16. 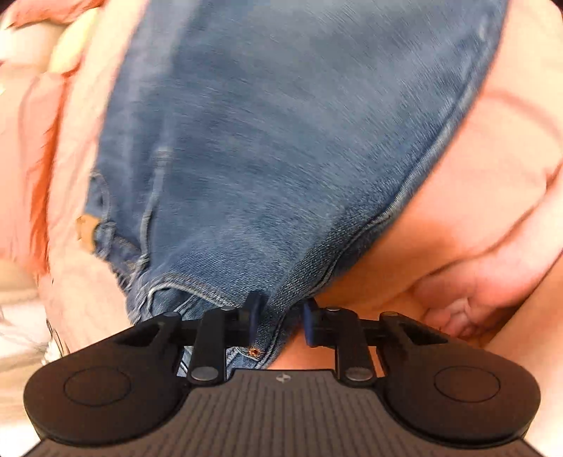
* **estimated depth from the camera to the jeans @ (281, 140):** 16.2 cm
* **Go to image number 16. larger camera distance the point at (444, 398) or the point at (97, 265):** the point at (97, 265)
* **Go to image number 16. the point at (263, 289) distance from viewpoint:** 15.6 cm
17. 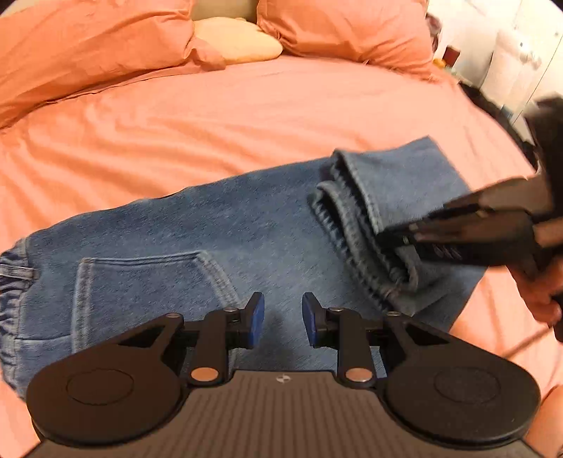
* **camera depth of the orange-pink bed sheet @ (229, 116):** 37.7 cm
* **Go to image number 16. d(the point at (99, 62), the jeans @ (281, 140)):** 50.2 cm
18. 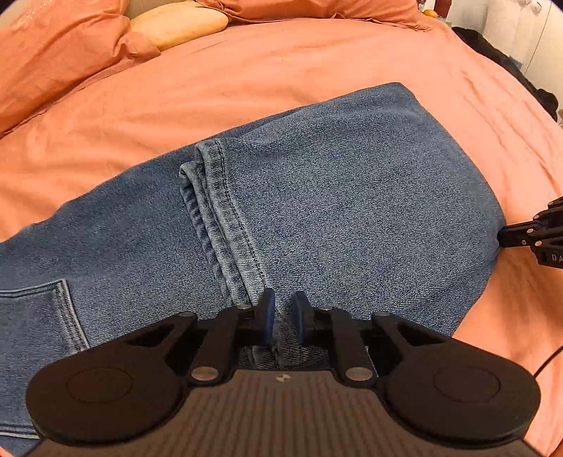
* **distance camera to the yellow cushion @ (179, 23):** 40.4 cm
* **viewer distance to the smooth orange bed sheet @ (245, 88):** 29.4 cm
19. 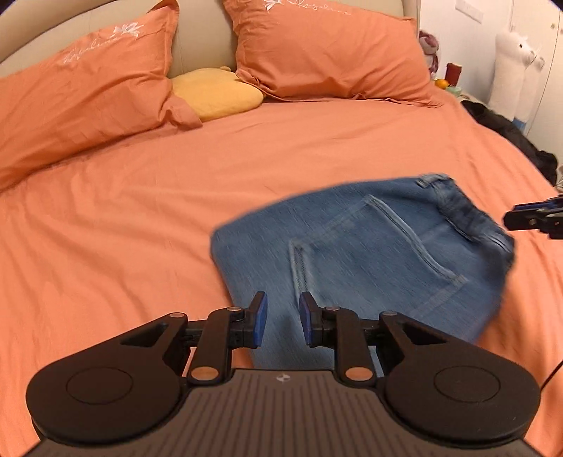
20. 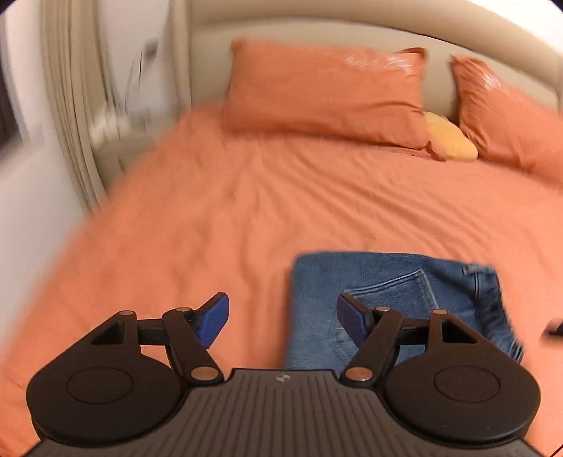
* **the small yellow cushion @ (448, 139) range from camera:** 71.3 cm
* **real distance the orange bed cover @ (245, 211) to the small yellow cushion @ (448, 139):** 72.0 cm
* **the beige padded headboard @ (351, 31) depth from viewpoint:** 74.5 cm
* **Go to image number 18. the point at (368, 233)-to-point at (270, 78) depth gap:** 14.4 cm
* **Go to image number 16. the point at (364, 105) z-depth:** 13.9 cm
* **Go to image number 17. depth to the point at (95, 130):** 32.9 cm
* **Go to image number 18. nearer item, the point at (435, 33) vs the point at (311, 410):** the point at (311, 410)
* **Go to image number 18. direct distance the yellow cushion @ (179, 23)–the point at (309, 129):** 50.2 cm
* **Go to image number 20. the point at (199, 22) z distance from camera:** 80.2 cm
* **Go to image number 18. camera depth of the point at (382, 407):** 4.7 cm
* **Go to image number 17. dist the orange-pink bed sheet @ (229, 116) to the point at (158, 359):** 38.7 cm
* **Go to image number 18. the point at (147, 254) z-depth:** 15.6 cm
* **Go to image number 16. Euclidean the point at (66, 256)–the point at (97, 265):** 23.3 cm
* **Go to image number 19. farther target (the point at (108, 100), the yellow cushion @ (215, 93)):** the yellow cushion @ (215, 93)
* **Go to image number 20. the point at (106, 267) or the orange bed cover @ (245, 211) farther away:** the orange bed cover @ (245, 211)
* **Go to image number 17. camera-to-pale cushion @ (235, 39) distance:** 50.2 cm
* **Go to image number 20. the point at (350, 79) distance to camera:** 68.0 cm
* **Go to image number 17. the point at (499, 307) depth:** 26.5 cm
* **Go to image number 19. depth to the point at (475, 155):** 48.6 cm
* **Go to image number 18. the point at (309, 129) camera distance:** 19.3 cm
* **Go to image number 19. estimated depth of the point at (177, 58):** 62.6 cm
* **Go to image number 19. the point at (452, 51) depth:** 105.8 cm
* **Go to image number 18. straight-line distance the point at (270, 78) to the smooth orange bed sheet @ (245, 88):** 3.9 cm
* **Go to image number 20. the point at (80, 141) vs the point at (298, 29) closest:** the point at (298, 29)
